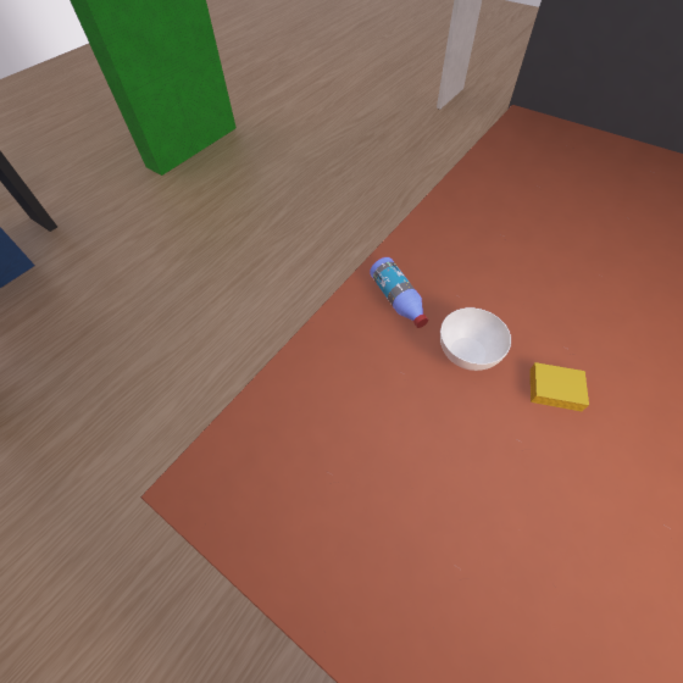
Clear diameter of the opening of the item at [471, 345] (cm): 13
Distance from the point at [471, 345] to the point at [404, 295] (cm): 18
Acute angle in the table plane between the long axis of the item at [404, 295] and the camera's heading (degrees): 24
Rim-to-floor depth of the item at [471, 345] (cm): 6
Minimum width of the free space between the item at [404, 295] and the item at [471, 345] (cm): 4
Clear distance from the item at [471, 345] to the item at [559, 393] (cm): 6
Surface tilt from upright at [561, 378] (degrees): 90
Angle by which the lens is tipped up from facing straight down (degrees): 34
